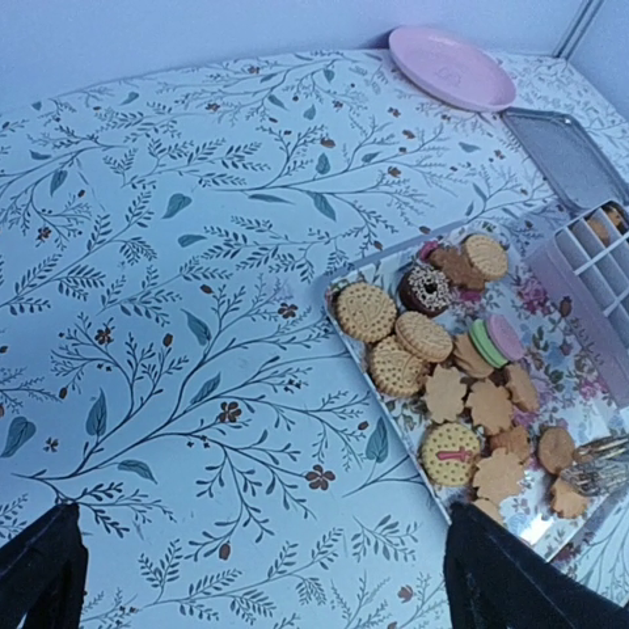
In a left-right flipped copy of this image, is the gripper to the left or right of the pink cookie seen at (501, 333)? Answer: right
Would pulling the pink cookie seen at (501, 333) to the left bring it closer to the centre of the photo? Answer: yes
